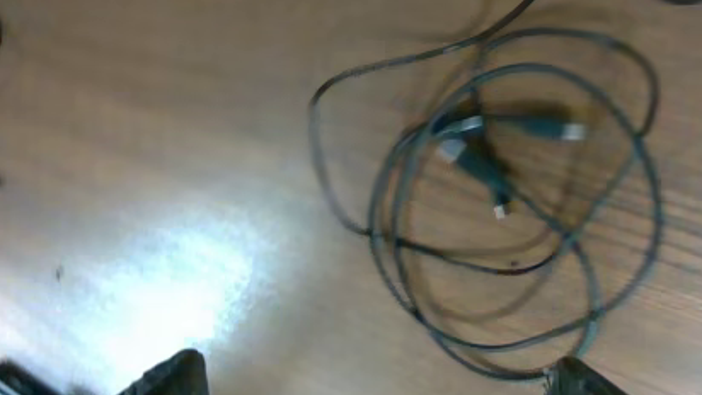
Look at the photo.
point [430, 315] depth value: 35.1 cm.
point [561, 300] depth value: 30.6 cm.
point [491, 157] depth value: 31.6 cm.
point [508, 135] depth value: 30.9 cm.
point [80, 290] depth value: 53.2 cm.
